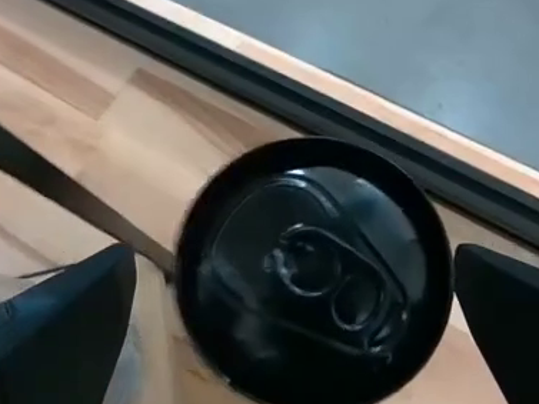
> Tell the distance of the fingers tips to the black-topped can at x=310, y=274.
2.0 centimetres
